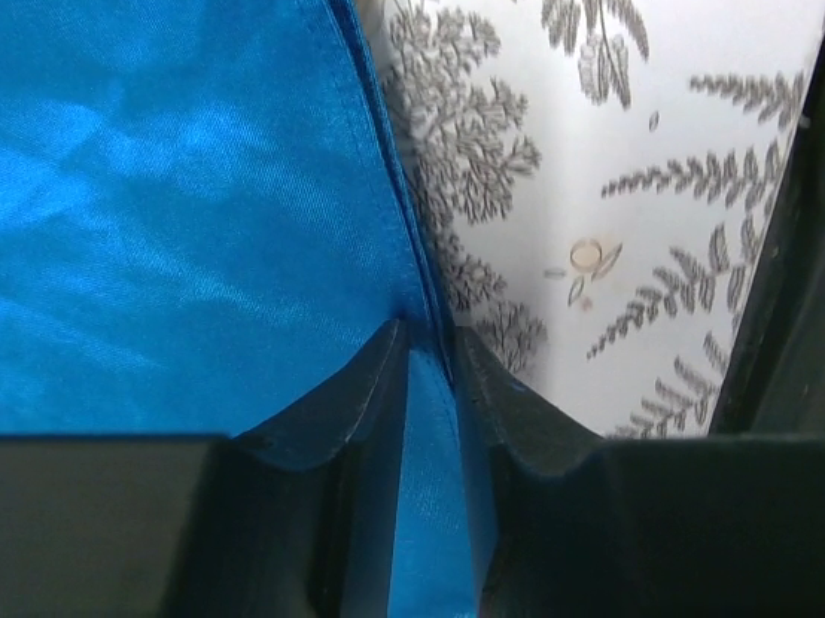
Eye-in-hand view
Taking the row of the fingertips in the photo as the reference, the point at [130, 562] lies below it.
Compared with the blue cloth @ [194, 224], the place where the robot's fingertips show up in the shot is lower.
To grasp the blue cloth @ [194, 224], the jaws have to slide left.
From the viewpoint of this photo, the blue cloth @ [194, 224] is 14.7 cm away.
